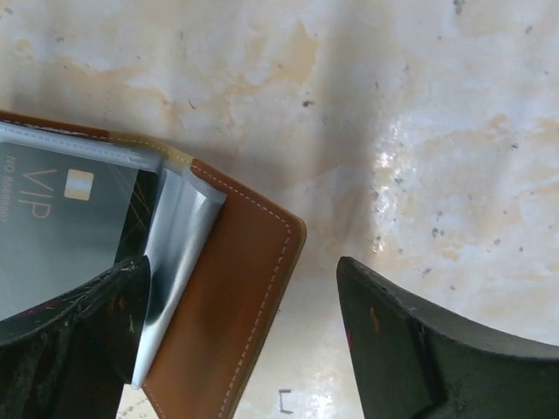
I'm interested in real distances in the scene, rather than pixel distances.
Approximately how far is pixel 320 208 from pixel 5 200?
0.114 meters

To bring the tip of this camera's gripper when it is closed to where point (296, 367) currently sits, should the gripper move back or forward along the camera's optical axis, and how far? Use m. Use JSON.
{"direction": "forward", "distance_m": 0.031}

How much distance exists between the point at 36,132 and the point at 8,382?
8.7 cm

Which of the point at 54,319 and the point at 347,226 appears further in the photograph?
the point at 347,226

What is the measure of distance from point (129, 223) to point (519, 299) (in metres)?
0.163

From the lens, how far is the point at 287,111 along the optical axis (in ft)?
0.479

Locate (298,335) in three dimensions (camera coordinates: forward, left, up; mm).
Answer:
(174, -8, -58)

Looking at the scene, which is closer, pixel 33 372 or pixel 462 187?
pixel 33 372

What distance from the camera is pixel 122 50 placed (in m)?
0.141

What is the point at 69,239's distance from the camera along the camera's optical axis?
13.0 cm

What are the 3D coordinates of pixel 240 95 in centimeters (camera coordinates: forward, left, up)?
(14.5, 1.5, 4.4)

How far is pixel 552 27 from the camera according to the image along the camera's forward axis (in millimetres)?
136

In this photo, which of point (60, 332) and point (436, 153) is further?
point (436, 153)

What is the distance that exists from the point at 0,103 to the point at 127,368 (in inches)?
4.75

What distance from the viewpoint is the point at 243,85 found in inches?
5.66

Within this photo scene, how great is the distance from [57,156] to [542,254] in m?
0.188

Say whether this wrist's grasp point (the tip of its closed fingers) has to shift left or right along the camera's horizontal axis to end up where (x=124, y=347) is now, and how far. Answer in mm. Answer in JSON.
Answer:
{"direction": "left", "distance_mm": 34}

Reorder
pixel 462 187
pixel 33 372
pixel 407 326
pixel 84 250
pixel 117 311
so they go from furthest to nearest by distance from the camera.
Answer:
pixel 462 187
pixel 84 250
pixel 117 311
pixel 407 326
pixel 33 372

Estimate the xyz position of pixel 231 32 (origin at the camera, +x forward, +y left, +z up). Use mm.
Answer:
(139, 18, 65)

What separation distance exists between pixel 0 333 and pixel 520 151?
17.2cm

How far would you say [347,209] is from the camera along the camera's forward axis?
0.157 meters

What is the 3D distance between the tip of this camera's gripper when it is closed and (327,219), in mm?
40

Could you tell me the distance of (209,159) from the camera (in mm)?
152

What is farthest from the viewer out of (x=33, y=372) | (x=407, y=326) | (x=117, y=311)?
(x=117, y=311)

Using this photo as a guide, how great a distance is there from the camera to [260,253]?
11.9 cm

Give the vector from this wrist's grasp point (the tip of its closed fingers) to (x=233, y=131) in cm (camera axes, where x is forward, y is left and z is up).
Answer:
(0.1, 0.3, 5.2)

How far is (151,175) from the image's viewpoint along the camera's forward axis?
5.28 inches
